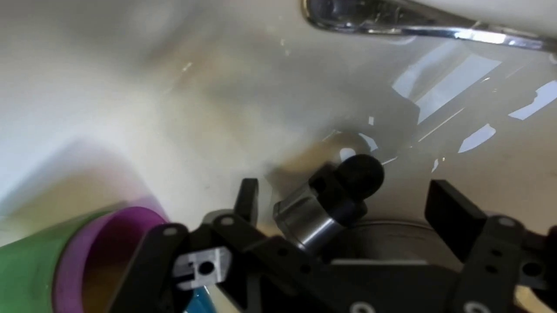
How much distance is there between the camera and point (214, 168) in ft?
0.636

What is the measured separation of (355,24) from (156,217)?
161 millimetres

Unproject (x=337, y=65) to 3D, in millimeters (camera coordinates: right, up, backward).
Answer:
(30, 48, -168)

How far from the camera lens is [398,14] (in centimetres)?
15.5

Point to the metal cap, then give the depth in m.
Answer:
[304,218], 0.173 m

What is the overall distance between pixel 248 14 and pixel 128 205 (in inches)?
5.48

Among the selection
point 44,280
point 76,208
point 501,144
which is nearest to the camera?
point 44,280

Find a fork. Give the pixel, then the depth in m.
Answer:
[382, 18], 0.156 m

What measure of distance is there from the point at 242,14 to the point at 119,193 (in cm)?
13.2

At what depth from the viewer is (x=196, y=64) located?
168 mm

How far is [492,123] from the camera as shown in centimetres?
18.0

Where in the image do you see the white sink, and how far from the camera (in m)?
(209,144), 0.188 m

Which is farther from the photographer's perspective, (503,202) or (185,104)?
(503,202)

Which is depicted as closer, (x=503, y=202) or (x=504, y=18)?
(x=504, y=18)

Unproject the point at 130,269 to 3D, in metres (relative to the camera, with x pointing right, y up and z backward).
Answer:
(-0.042, -0.032, -0.091)

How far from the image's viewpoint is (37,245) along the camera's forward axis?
0.165m

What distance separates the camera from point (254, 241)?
98 mm

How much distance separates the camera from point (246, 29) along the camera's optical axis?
6.34 inches

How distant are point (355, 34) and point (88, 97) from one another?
5.79 inches

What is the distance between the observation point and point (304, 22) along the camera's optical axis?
0.159 metres
